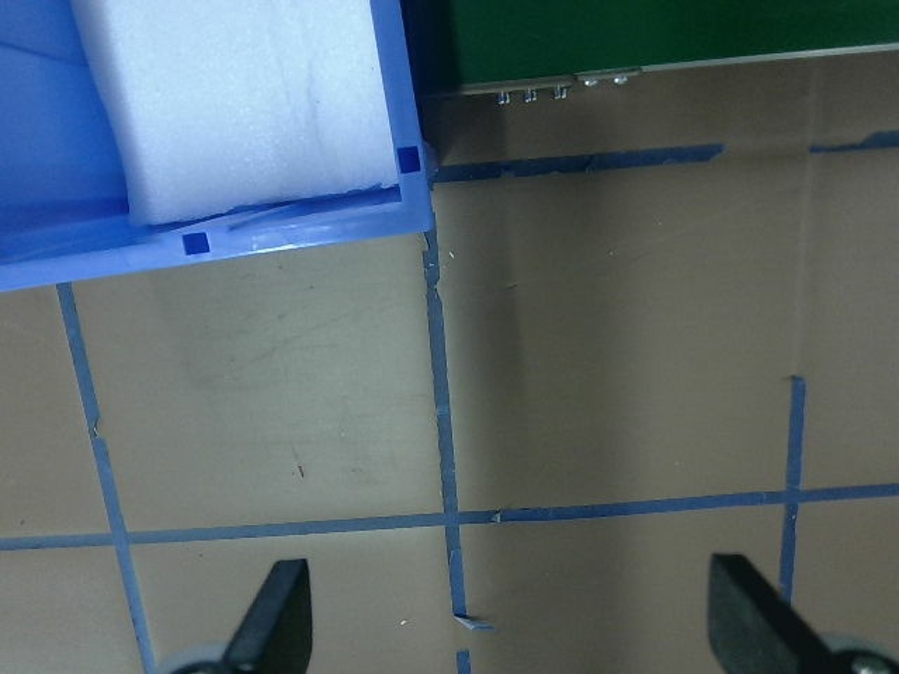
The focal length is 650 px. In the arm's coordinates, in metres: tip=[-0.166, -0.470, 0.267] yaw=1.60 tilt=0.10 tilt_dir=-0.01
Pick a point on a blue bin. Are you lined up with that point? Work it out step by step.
Blue bin: pixel (66, 230)
Spot straight below the gripper: (476, 337)
Offset right in the picture ≈ -0.210 m
Offset up in the picture ≈ 0.078 m
Picture right, in the arm's axes = (cos(yaw), sin(yaw)) = (cos(1.60), sin(1.60)) = (-0.029, 1.000)
Picture up, in the arm's axes = (-sin(yaw), cos(yaw)) = (-1.000, -0.029)
Move = offset right × picture right + offset up × picture up = -0.210 × (-0.029, 1.000) + 0.078 × (-1.000, -0.029) = (-0.072, -0.212) m
New position = tip + move = (-0.166, -0.470) + (-0.072, -0.212) = (-0.238, -0.682) m
Length of the move = √((-0.072)² + (-0.212)²) = 0.224 m
Lined up (within 0.02 m)? 0.224 ≥ 0.02, so no
